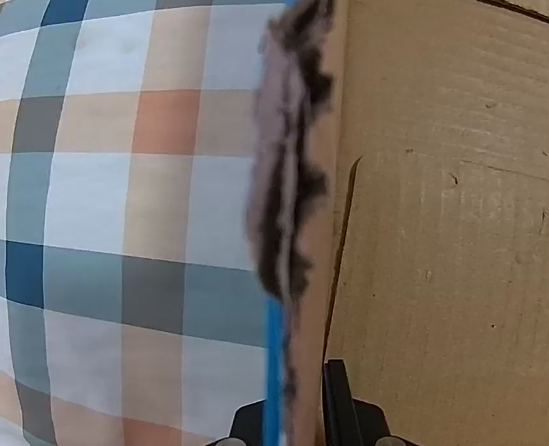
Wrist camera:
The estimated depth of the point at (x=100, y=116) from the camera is 16.7 cm.
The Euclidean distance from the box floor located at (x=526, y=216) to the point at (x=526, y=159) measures 2.5 cm.
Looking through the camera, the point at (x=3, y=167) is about 17.4 cm away.
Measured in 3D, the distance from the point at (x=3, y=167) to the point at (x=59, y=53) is 6.6 cm.
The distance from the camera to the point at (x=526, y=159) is 13.7 cm.
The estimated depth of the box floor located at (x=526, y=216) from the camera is 13.4 cm.
